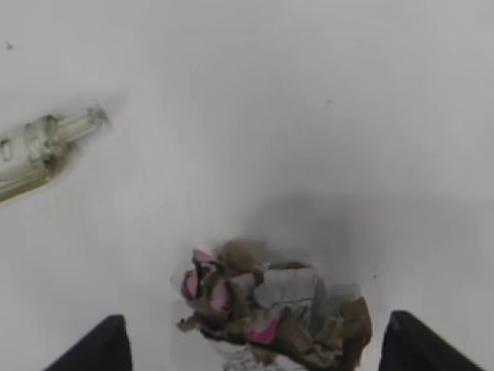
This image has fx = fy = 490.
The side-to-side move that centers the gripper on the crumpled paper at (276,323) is 0.6 cm right.
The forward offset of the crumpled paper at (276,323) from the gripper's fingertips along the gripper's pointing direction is 0.6 cm.
